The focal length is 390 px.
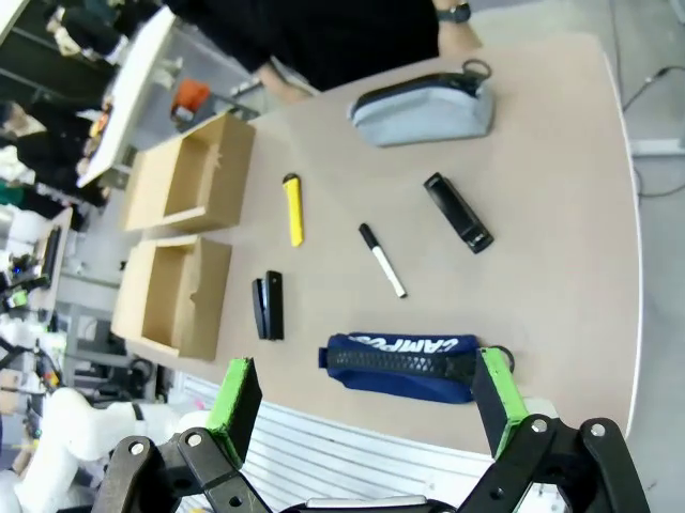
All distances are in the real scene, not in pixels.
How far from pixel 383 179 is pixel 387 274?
0.517 ft

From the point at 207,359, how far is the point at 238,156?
436 mm

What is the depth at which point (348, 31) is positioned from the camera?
2.121 ft

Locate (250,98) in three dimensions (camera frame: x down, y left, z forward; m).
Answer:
(-1.213, 0.668, 2.628)

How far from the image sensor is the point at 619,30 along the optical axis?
1074 millimetres

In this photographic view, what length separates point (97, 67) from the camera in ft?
16.988

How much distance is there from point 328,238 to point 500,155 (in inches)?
11.98

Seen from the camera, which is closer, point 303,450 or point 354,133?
point 354,133

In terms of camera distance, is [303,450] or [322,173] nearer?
[322,173]

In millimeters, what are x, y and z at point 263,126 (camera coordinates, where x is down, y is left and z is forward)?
(-314, 179, 840)

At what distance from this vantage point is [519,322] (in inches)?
17.14

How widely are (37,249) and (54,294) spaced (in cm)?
88.5

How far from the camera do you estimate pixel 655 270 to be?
91.6 cm

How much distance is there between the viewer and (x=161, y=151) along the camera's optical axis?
3.088 feet

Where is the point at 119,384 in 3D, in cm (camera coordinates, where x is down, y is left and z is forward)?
(87.4, 162.8, 243.9)

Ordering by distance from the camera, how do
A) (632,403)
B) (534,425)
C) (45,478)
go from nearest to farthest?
(534,425) < (632,403) < (45,478)

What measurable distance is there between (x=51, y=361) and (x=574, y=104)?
2599 millimetres

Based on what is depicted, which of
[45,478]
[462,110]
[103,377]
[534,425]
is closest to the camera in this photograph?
[534,425]

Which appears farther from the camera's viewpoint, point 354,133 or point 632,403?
point 354,133

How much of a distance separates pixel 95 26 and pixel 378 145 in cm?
393.2

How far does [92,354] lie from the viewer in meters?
2.042

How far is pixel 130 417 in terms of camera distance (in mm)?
800

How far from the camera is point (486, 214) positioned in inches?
19.34
